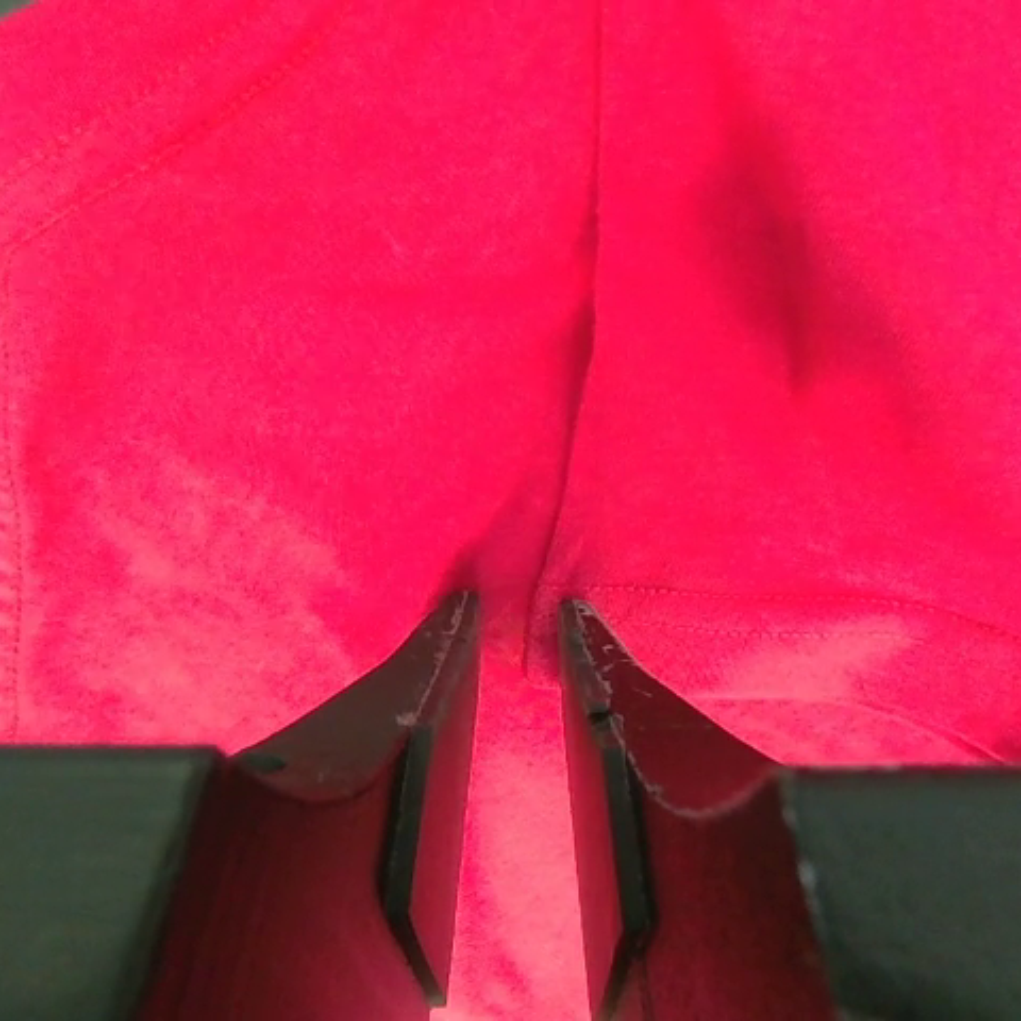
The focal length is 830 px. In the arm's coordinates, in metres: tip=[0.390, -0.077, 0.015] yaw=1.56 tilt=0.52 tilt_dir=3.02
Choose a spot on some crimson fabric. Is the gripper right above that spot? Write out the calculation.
Crimson fabric: pixel (766, 328)
Going straight down, the gripper lands at: (514, 616)
Offset right in the picture ≈ 0.040 m
Offset up in the picture ≈ 0.052 m
Picture right, in the arm's axes = (cos(yaw), sin(yaw)) = (cos(1.56), sin(1.56)) = (0.011, 1.000)
Picture up, in the arm's axes = (-sin(yaw), cos(yaw)) = (-1.000, 0.011)
Move = offset right × picture right + offset up × picture up = 0.040 × (0.011, 1.000) + 0.052 × (-1.000, 0.011) = (-0.052, 0.041) m
Target = tip + move = (0.390, -0.077) + (-0.052, 0.041) = (0.338, -0.036) m
Length of the move = √((-0.052)² + 0.041²) = 0.066 m
Lined up (within 0.02 m)? 0.066 ≥ 0.02, so no
